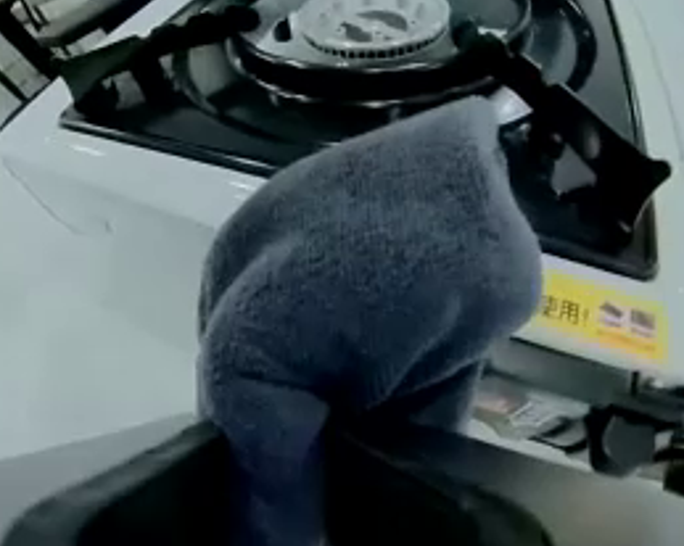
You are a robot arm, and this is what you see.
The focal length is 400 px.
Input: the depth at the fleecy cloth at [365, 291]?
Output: about 3.3 inches
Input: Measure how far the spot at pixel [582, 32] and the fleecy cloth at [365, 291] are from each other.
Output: about 5.9 inches
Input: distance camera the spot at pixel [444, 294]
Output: about 3.3 inches
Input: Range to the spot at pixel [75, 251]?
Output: about 8.2 inches
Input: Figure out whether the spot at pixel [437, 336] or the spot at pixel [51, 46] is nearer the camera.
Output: the spot at pixel [437, 336]
